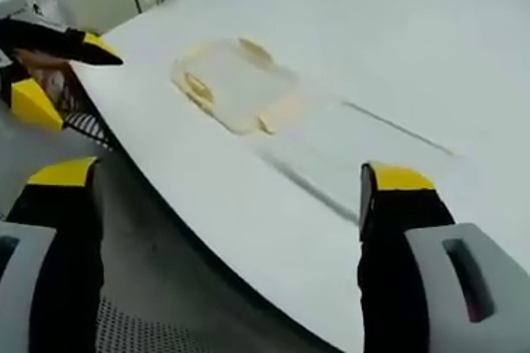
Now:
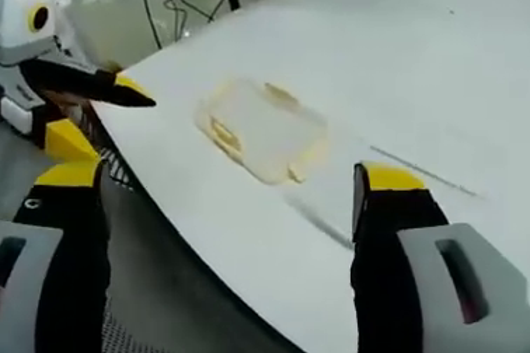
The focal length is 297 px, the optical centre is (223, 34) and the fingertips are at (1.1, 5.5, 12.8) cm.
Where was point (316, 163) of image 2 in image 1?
[289, 117]
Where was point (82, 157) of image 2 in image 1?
[44, 117]
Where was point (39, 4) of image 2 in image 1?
out of view
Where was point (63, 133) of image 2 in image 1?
[27, 93]
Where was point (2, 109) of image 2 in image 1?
out of view
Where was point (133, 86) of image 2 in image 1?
[102, 44]
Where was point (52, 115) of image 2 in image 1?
[18, 75]
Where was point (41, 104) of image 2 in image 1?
[8, 64]
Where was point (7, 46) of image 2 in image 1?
out of view
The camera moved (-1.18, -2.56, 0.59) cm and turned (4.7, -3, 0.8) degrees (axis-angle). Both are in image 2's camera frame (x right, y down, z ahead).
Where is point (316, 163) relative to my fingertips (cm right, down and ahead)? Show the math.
Same point in image 1: (289, 117)
Lens distortion: too large to triangulate
Depth ~ 29.4 cm
Right of the camera ~ 10.2 cm
Down from the camera ~ 14.2 cm
From the fingertips = (right, down, depth) - fingertips = (10.2, 14.2, 29.4) - (1.1, 5.5, 12.8) = (9.1, 8.7, 16.6) cm
If I closed now, would that point be between the fingertips? no
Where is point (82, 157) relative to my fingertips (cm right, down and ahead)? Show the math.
Same point in image 1: (44, 117)
Lens distortion: too large to triangulate
Depth ~ 18.0 cm
Right of the camera ~ -10.0 cm
Down from the camera ~ 8.7 cm
From the fingertips = (right, down, depth) - fingertips = (-10.0, 8.7, 18.0) - (1.1, 5.5, 12.8) = (-11.1, 3.2, 5.2) cm
If I closed now, would that point be between the fingertips? no
